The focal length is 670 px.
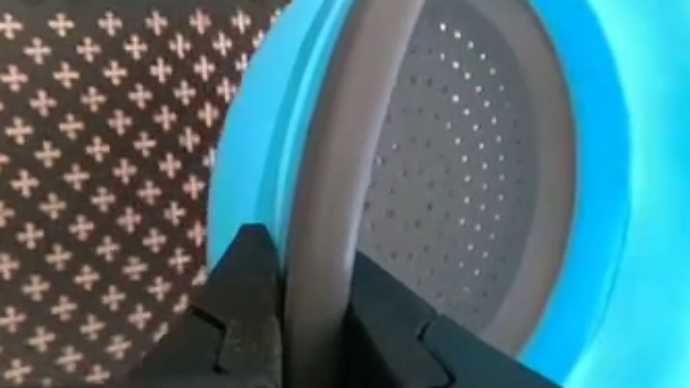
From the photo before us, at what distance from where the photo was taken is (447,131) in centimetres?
17.9

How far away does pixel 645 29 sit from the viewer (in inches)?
7.71

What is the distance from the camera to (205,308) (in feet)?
0.249

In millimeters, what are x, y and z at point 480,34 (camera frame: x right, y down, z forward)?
(35, -42, 182)

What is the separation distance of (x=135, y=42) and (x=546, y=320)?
5.90 inches

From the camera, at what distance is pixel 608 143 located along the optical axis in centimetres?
21.0

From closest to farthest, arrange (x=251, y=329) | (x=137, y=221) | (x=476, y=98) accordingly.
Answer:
(x=251, y=329) < (x=476, y=98) < (x=137, y=221)

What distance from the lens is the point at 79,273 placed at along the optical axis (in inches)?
7.81

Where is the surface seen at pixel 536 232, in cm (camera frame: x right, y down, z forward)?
(5.3, 1.0, 20.3)

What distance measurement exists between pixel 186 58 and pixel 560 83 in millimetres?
114

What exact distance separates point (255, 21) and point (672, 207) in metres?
0.140

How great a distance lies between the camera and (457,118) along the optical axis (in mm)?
181

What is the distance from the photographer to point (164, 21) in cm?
21.0

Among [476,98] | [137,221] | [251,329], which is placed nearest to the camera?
[251,329]

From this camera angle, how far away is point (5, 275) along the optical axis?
186 mm

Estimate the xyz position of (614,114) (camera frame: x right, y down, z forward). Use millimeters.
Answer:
(77, -24, 208)

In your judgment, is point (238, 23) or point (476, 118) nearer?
point (476, 118)

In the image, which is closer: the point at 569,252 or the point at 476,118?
the point at 476,118

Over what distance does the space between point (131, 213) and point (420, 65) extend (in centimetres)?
10.2

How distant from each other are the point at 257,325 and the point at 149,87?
0.505ft

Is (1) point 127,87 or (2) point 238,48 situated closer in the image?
(1) point 127,87

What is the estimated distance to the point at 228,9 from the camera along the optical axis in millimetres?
222

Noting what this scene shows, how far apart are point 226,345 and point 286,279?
1.7 cm
